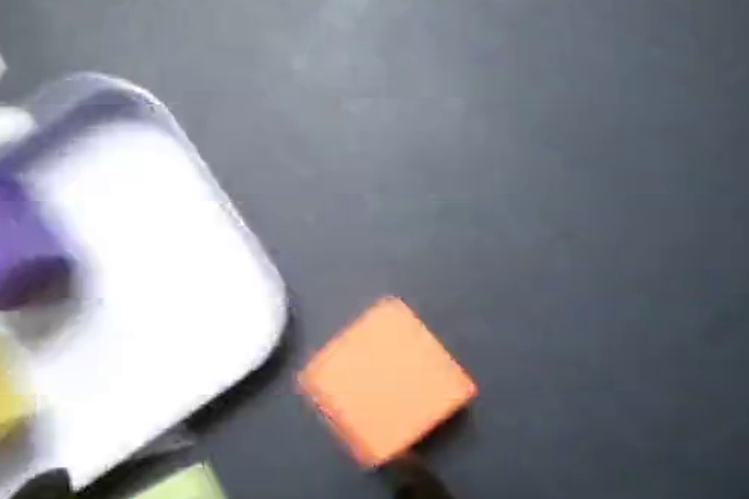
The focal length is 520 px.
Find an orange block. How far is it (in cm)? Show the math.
Pixel: (383, 381)
Endpoints: (333, 425), (436, 340)
Span in pixels = sqrt((436 - 333)**2 + (425 - 340)**2) = 134 px
Physical span ~ 3.2 cm
Distance from the camera = focal length * physical span / span in pixels = 520 * 3.2 / 134 = 12.4 cm
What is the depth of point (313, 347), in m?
0.151
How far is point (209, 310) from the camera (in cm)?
15.1
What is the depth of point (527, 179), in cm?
14.8
